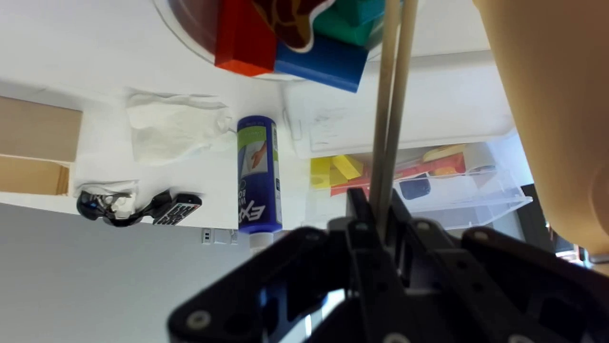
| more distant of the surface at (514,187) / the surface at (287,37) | The surface at (514,187). |
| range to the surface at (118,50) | 29.2cm. |
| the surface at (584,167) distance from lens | 13.9cm. |
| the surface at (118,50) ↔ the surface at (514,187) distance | 53.7cm. |
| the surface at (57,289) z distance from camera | 203.4cm. |
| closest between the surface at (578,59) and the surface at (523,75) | The surface at (578,59). |
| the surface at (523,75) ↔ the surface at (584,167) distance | 5.4cm. |
